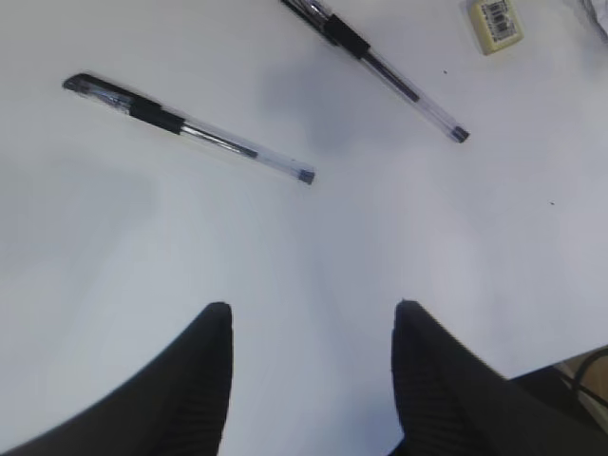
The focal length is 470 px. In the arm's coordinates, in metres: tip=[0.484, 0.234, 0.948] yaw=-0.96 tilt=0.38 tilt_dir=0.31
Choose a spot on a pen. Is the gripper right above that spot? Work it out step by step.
Pen: at (134, 104)
Going straight down, the gripper lands at: (277, 262)
Error right in the image ≈ -0.082 m
Error up in the image ≈ 0.092 m
Image right, in the arm's axes = (cos(yaw), sin(yaw)) = (cos(-0.96), sin(-0.96)) = (0.574, -0.819)
Image up, in the arm's axes = (-sin(yaw), cos(yaw)) = (0.819, 0.574)
Move = error right * image right + error up * image up = -0.082 * (0.574, -0.819) + 0.092 * (0.819, 0.574) = (0.028, 0.120) m
Target = tip + move = (0.484, 0.234) + (0.028, 0.120) = (0.512, 0.354) m
Distance to move = sqrt(0.028^2 + 0.120^2) = 0.123 m
Lined up (within 0.02 m)? 0.123 >= 0.02, so no
